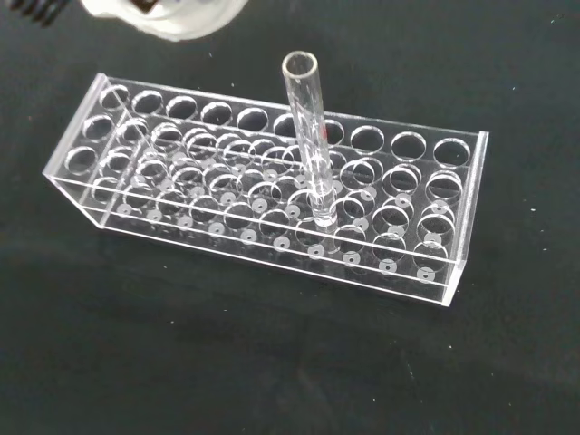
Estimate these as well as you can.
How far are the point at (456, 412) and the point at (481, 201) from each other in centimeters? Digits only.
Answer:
13.7
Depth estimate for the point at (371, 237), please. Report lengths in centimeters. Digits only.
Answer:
36.1
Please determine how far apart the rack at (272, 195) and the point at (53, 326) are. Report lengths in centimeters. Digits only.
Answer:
16.7
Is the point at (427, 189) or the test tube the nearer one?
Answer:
test tube
